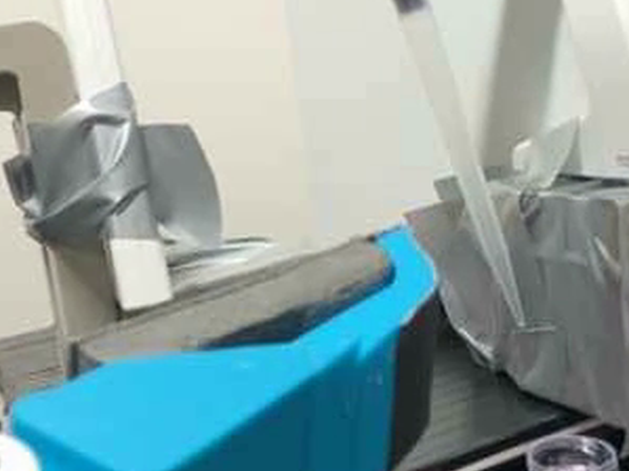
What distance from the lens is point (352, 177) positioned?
2.411ft

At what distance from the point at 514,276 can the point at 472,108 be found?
148mm

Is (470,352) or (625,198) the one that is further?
(470,352)

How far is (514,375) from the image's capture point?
0.54 metres

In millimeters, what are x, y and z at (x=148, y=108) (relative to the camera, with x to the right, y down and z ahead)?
(-195, -149, 1064)

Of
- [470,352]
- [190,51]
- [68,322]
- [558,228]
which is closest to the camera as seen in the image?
[68,322]

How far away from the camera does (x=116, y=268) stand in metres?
0.36

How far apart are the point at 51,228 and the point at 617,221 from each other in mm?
262

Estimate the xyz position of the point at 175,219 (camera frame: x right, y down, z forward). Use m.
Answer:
(-0.057, -0.007, 0.377)

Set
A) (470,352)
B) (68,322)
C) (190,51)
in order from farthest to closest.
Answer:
(190,51)
(470,352)
(68,322)

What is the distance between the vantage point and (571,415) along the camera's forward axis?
1.621 ft

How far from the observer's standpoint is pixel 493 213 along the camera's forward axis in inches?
19.47

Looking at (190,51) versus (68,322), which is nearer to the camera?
(68,322)

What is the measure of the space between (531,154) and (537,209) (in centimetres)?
7.4

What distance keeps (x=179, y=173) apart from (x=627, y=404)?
0.25 meters

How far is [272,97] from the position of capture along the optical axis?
43.36 inches

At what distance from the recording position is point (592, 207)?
45.8 centimetres

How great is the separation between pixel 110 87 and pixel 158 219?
0.195 ft

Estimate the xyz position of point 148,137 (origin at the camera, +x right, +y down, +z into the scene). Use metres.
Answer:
(-0.069, -0.040, 0.375)

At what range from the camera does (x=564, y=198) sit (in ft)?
1.56

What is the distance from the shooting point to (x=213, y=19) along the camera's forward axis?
3.507ft

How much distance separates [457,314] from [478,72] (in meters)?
0.16
